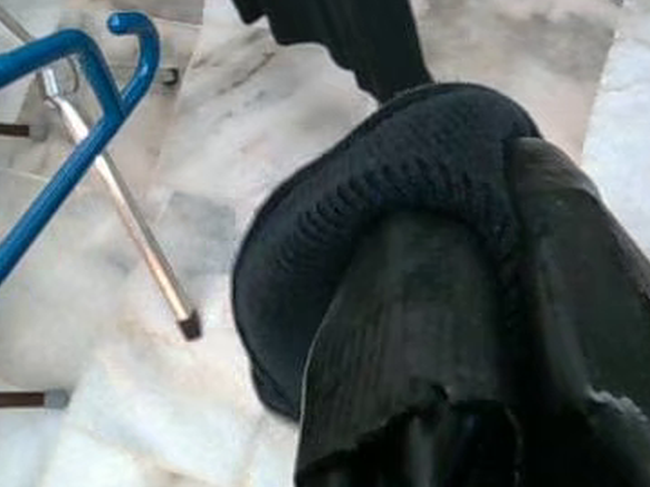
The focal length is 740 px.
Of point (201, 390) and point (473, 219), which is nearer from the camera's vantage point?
point (473, 219)

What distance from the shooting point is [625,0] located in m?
1.02

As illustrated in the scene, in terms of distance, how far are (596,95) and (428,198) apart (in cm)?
99.4

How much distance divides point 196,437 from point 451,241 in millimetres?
929

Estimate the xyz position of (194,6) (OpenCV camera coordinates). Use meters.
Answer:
(-0.229, -0.418, 1.262)

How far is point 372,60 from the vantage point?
71.4 cm

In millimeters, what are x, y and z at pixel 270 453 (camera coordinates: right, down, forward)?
(-65, 254, 920)

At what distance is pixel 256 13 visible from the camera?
0.89 meters

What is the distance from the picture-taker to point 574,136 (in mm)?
964

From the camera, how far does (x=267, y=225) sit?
90 mm

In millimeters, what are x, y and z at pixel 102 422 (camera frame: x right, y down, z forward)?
(-293, 234, 1002)

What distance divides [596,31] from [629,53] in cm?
5.9

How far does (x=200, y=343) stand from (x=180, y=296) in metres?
0.07

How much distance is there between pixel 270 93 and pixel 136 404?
49.8cm

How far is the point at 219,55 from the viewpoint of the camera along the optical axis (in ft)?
3.95

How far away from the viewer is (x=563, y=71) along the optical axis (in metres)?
1.00

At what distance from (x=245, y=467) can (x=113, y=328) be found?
282mm

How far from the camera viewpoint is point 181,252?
3.485ft

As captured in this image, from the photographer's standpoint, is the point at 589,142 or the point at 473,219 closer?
the point at 473,219

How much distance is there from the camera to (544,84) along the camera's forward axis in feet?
3.30
